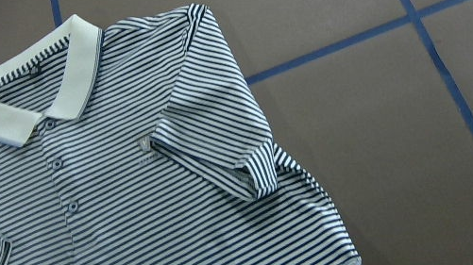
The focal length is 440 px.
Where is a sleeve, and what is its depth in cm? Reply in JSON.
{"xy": [213, 130], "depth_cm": 46.3}
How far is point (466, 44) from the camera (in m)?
0.466
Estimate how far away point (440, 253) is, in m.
0.402
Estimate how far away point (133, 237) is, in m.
0.443
